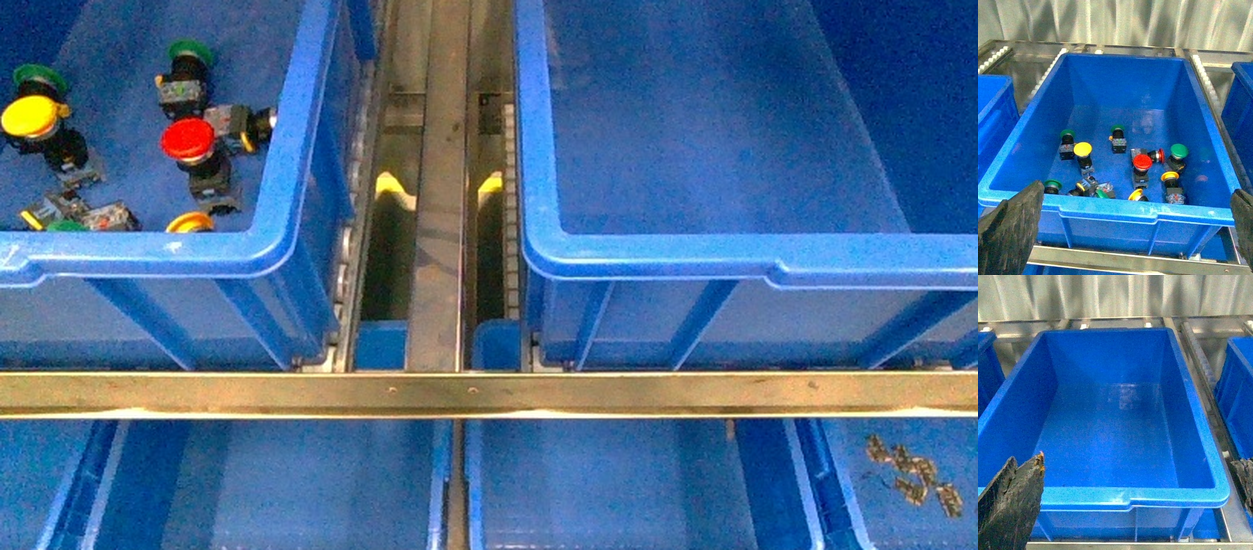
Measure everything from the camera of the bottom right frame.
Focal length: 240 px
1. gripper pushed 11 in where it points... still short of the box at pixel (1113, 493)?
nope
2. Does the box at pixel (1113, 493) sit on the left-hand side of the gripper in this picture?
yep
